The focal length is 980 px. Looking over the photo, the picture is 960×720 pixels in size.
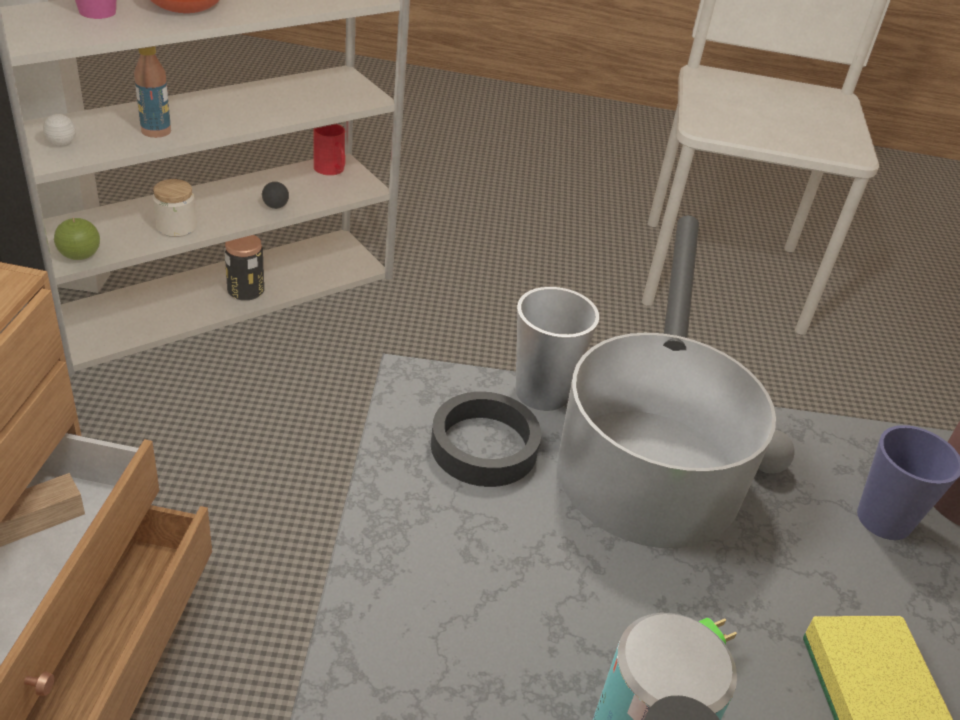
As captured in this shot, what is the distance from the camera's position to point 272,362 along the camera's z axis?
6.944ft

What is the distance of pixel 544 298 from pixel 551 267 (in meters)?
1.613

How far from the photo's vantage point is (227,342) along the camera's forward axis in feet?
7.058

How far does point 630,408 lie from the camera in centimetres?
93.3

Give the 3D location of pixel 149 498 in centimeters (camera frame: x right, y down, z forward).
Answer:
(-48.5, 20.3, 144.5)

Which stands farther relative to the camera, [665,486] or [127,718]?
[127,718]

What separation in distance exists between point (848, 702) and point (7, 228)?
145.9cm

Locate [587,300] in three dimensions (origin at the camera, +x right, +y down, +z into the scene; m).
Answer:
(0.099, -0.055, 0.904)

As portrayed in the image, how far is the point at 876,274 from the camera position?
8.719ft

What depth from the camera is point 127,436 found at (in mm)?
1905

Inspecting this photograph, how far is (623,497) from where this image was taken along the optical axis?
78.9cm

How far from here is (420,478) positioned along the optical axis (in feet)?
2.772

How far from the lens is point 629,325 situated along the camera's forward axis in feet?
7.738

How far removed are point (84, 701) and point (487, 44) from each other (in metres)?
2.541

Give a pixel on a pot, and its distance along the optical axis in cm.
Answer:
(666, 423), 92.7 cm

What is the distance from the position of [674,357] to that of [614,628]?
0.863 feet

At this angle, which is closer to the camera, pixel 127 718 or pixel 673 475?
pixel 673 475
